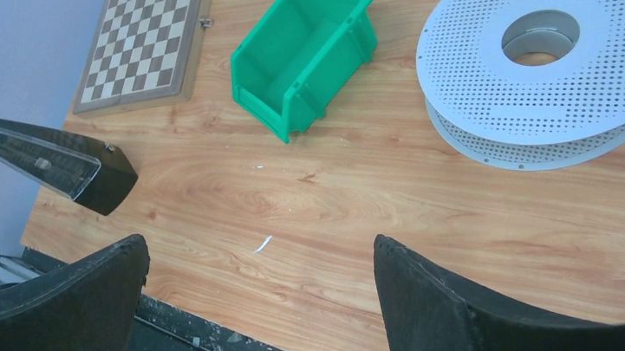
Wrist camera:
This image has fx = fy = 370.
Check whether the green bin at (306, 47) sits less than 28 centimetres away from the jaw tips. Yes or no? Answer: no
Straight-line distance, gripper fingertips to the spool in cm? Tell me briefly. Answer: I estimate 28.0 centimetres.
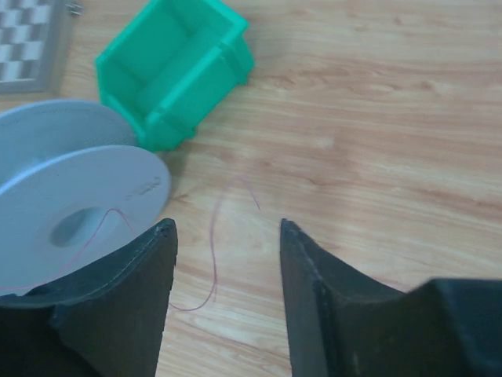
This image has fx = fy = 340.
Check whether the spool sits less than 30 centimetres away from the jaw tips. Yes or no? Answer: yes
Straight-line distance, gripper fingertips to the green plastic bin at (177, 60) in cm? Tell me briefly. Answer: I estimate 35.4 centimetres.
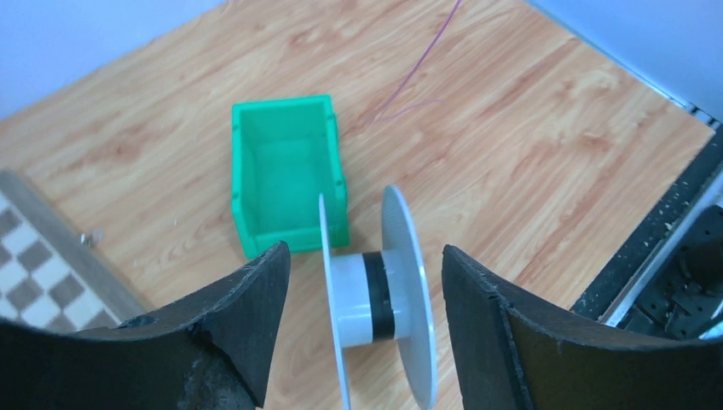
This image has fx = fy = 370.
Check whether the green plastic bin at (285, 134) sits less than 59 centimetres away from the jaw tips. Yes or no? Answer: yes
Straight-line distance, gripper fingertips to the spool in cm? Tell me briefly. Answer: I estimate 16.3 centimetres.
